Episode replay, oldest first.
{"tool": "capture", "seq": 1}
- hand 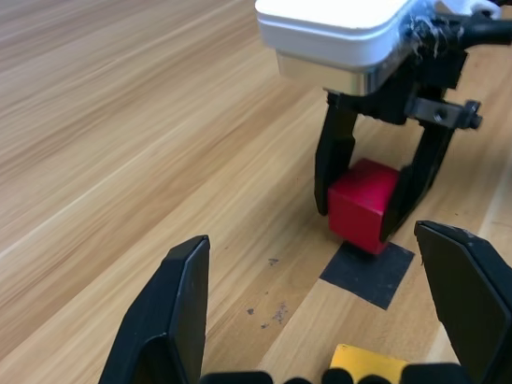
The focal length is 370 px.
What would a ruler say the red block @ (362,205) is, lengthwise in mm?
57
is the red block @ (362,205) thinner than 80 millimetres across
yes
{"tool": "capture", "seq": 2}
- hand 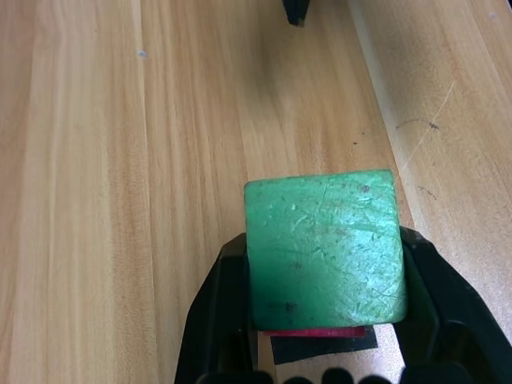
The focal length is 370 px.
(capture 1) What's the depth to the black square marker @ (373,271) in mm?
257
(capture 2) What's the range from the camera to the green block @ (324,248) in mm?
98
